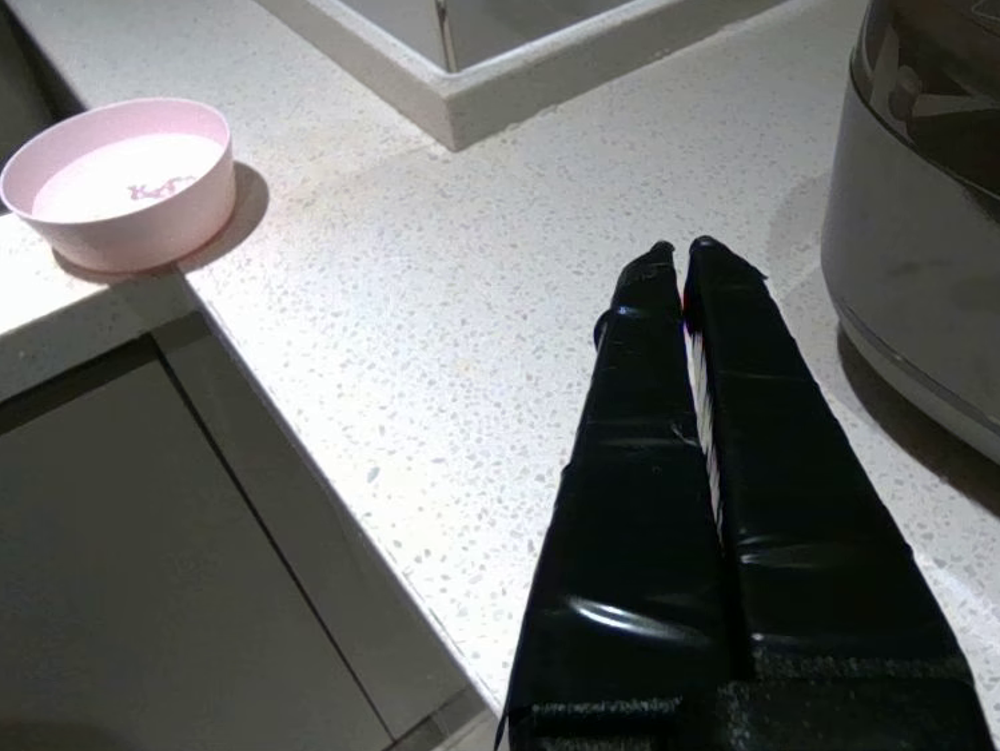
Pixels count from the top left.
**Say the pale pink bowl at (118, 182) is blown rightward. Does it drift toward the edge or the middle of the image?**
The middle

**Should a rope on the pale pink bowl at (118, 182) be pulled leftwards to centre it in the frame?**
No

